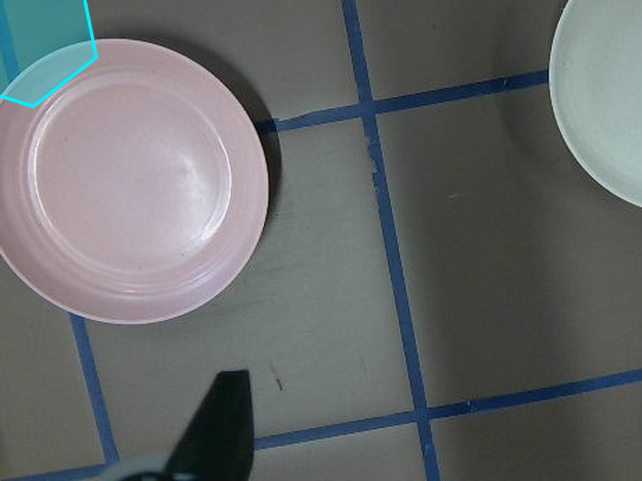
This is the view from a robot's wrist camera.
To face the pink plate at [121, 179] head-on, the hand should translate 0.214 meters left and 0.000 meters up.
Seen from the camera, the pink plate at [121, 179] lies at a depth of 0.472 meters.
